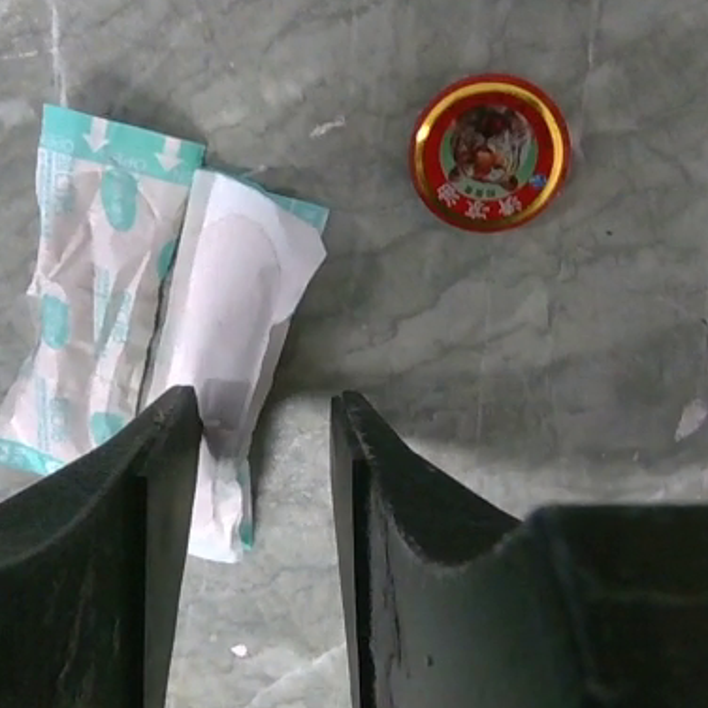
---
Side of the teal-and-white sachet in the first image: left.
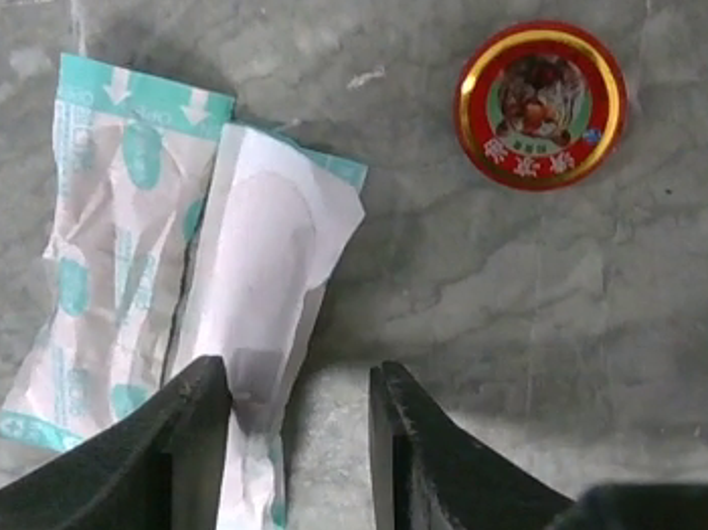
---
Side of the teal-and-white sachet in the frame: left.
